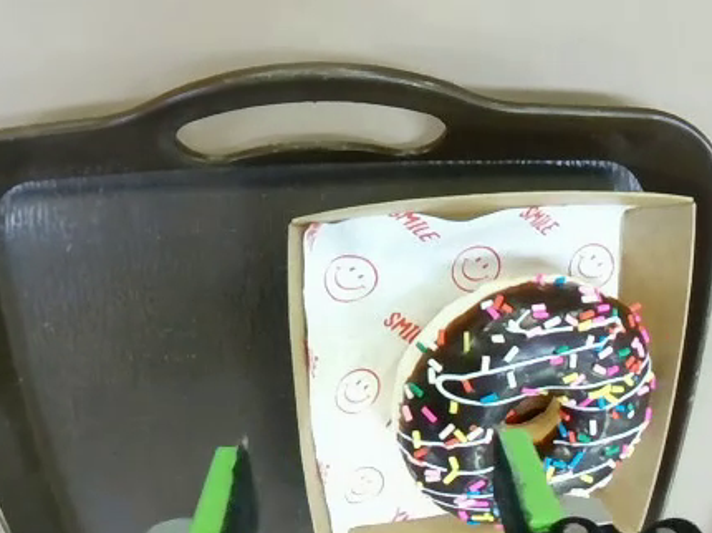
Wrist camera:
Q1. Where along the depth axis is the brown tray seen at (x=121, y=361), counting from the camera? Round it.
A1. About 22 centimeters

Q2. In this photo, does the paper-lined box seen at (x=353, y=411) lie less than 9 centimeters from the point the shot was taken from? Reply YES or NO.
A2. NO

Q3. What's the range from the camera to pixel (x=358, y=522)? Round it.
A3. About 23 centimeters

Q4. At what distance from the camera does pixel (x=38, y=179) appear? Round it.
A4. About 19 centimeters

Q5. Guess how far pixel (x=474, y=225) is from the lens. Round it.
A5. About 20 centimeters

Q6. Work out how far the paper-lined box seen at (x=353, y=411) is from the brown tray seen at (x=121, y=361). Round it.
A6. About 9 centimeters

